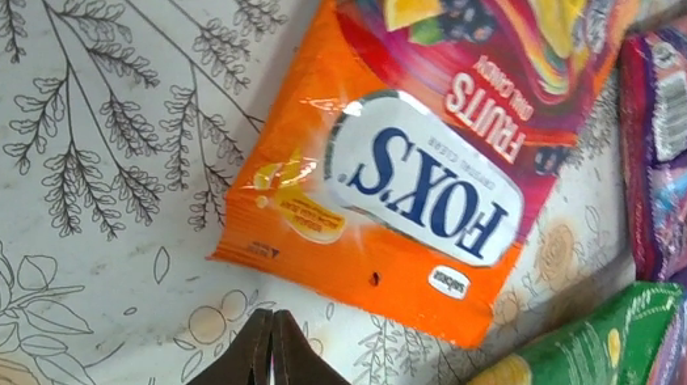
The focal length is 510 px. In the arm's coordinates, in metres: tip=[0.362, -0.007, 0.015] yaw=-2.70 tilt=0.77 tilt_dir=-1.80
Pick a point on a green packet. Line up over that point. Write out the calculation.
Green packet: pixel (586, 368)
Where the gripper would land: (252, 309)
Offset right in the image ≈ 0.152 m
Offset up in the image ≈ -0.051 m
Image right, in the arm's axes = (cos(yaw), sin(yaw)) = (cos(-2.70), sin(-2.70)) = (-0.904, -0.427)
Image up, in the arm's axes = (-sin(yaw), cos(yaw)) = (0.427, -0.904)
Move = offset right * image right + offset up * image up = 0.152 * (-0.904, -0.427) + (-0.051) * (0.427, -0.904) = (-0.159, -0.019) m
Target = tip + move = (0.362, -0.007) + (-0.159, -0.019) = (0.203, -0.026) m
Distance to move = sqrt((-0.159)^2 + (-0.019)^2) = 0.160 m
Lined up before the move (within 0.02 m)? 0.160 >= 0.02, so no
